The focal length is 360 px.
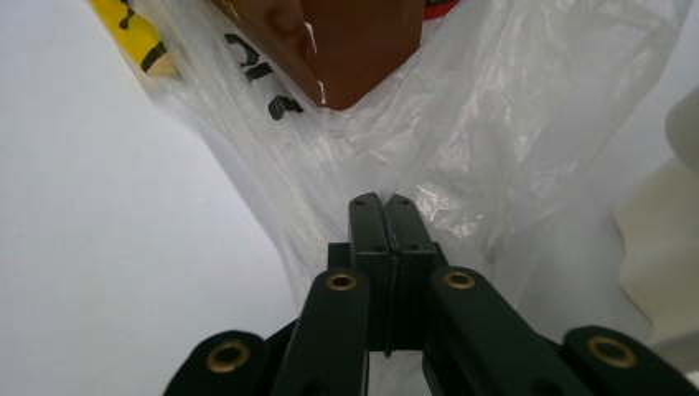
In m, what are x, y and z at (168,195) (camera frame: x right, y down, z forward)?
(-0.065, -0.001, 0.130)

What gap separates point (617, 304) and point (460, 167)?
0.06 meters

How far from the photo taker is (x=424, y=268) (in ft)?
0.25

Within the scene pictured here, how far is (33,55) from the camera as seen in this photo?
164mm

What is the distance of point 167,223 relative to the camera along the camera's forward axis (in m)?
0.12

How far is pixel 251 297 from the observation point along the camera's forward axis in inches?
4.44

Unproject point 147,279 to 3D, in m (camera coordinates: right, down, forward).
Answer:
(-0.066, 0.027, 0.117)

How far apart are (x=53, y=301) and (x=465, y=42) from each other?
17.4cm

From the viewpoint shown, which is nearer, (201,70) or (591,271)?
(591,271)

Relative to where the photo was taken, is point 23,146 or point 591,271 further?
point 23,146

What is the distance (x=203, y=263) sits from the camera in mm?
118

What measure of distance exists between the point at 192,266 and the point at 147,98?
7.9 cm

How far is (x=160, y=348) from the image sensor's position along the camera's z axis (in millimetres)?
108

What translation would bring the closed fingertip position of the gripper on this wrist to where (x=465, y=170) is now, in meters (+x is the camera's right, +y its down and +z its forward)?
(0.028, -0.015, 0.001)

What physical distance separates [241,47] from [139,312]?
0.332ft

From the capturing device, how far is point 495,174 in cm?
11.2

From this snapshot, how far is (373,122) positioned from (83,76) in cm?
13.3

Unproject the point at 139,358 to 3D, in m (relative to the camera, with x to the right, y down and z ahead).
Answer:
(-0.063, 0.048, 0.107)

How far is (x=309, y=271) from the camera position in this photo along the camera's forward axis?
0.329ft

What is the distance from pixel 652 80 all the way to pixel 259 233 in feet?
0.48

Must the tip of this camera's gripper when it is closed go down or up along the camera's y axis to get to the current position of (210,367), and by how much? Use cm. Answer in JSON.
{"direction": "down", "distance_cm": 1.8}

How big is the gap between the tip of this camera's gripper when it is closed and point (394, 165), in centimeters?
1.8

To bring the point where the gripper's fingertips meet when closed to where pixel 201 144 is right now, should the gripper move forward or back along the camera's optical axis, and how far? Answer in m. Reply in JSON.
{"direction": "forward", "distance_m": 0.026}

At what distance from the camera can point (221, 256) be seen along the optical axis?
0.390ft

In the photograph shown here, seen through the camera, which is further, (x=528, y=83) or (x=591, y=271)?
(x=528, y=83)
